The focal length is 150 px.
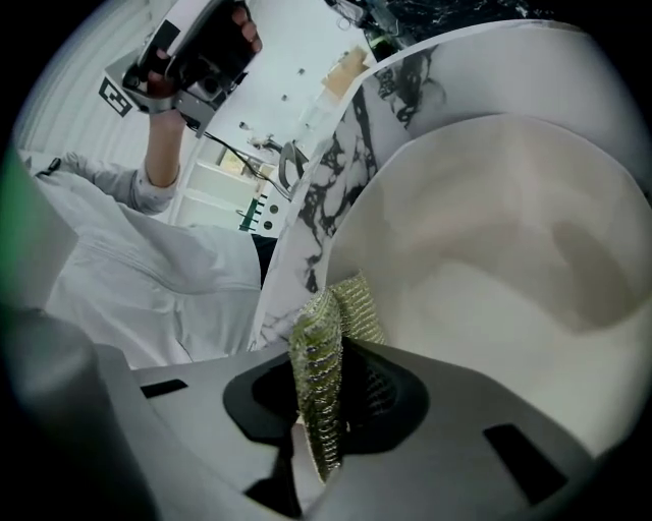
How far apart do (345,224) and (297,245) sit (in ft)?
0.16

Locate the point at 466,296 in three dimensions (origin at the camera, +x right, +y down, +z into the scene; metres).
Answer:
(0.163, 0.041, 0.147)

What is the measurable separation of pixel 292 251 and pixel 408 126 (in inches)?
8.56

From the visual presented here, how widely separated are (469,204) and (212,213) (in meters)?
4.87

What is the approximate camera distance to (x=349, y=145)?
4.98 inches

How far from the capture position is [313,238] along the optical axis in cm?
13.9

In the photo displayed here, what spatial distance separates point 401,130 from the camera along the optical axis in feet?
0.50

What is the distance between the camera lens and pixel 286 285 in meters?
0.14

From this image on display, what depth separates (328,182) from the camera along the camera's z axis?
129 millimetres

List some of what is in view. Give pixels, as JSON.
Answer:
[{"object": "green-gold mesh scrubber", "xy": [318, 356]}]

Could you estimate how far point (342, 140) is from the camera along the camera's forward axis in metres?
0.12

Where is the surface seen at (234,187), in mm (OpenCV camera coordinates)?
(-2488, -1966, 3455)

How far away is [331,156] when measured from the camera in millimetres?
121

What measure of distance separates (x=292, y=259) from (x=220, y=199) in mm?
4733

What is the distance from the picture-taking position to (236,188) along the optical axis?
347.1cm
